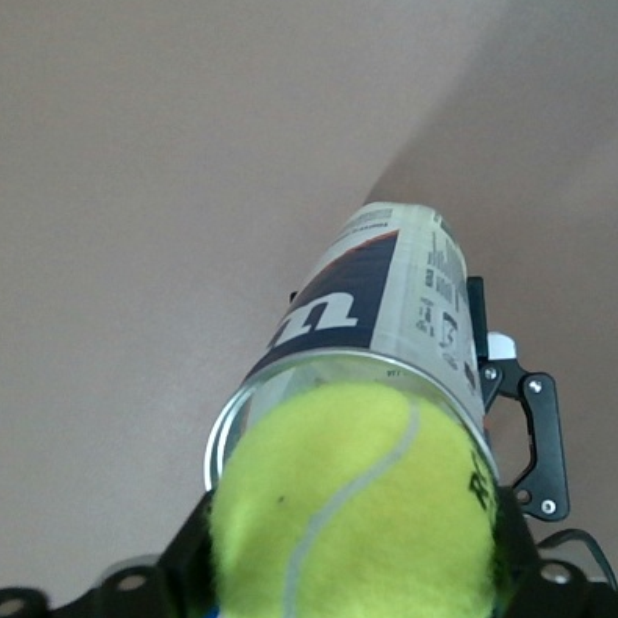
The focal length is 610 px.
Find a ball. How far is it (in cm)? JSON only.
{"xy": [355, 512], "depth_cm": 11.8}
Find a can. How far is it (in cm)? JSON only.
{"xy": [380, 312], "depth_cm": 17.2}
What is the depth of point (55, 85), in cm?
33.1
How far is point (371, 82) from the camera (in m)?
0.33
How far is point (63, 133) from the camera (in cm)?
33.8
